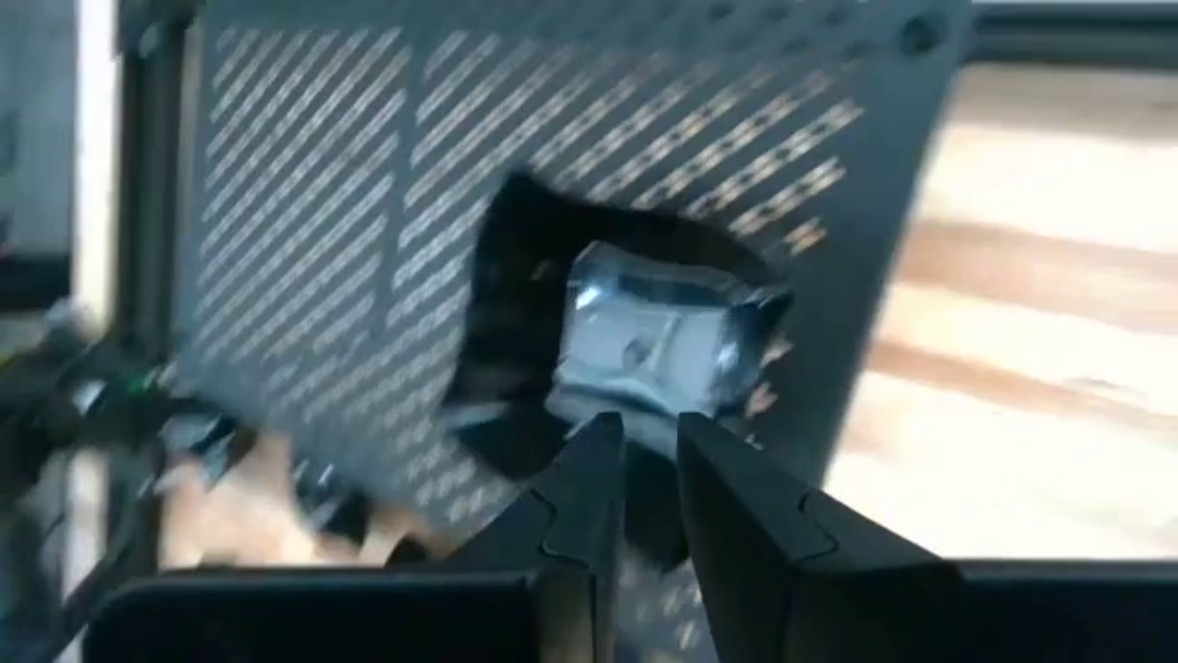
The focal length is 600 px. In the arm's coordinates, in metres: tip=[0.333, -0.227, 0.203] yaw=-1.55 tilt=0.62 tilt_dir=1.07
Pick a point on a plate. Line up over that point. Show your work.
Plate: pixel (634, 350)
Going straight down, the gripper lands at: (768, 384)
Offset right in the picture: about -0.033 m
Offset up in the picture: about 0.009 m
Picture right, in the arm's axes = (cos(yaw), sin(yaw)) = (cos(-1.55), sin(-1.55)) = (0.021, -1.000)
Picture up, in the arm's axes = (-sin(yaw), cos(yaw)) = (1.000, 0.021)
Move = offset right * picture right + offset up * picture up = -0.033 * (0.021, -1.000) + 0.009 * (1.000, 0.021) = (0.008, 0.033) m
Goal = tip + move = (0.333, -0.227) + (0.008, 0.033) = (0.341, -0.194) m
Length of the move = sqrt(0.008^2 + 0.033^2) = 0.034 m
Lined up already (within 0.02 m)? 0.034 >= 0.02, so no
